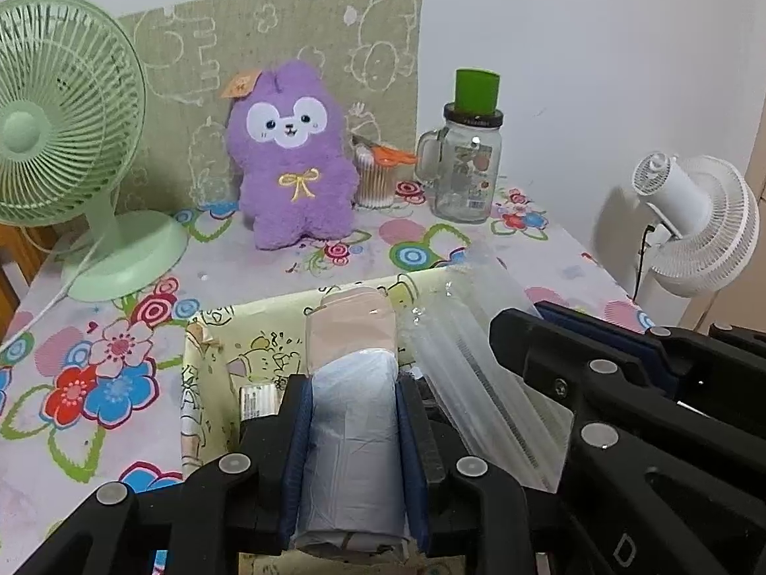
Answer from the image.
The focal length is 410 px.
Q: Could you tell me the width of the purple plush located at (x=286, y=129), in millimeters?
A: 119
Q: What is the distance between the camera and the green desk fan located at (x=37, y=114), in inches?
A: 8.9
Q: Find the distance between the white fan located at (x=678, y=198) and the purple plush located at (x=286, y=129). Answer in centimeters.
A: 63.6
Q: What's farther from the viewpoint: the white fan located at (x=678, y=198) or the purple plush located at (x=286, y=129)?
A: white fan
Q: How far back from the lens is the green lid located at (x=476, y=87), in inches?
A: 15.7
